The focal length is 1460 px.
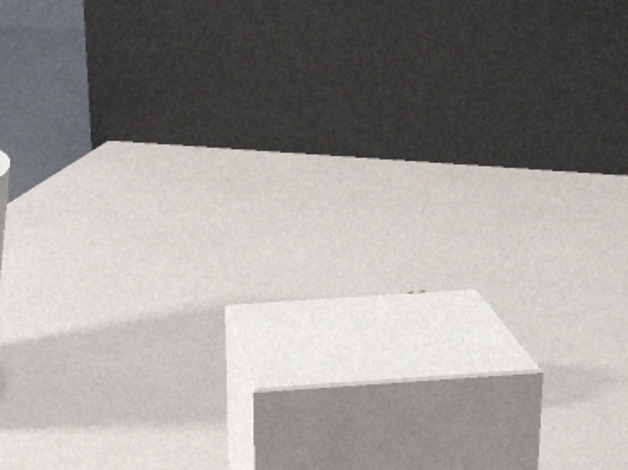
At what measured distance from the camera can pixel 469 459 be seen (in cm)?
38.1

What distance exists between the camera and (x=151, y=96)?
882 mm

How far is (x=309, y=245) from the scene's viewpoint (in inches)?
27.86

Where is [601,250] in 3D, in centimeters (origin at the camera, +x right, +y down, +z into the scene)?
(13.5, 0.8, 69.9)

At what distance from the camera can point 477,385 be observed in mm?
374

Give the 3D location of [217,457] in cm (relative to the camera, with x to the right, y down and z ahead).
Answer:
(-3.3, 7.6, 49.7)

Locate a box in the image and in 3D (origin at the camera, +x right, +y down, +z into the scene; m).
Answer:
(380, 467), at (0.017, 0.060, 0.377)

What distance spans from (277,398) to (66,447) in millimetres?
161

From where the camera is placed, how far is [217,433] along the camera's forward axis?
0.514 m

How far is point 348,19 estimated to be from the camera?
2.736 feet

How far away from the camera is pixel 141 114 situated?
2.913 ft

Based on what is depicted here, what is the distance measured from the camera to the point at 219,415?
528 millimetres
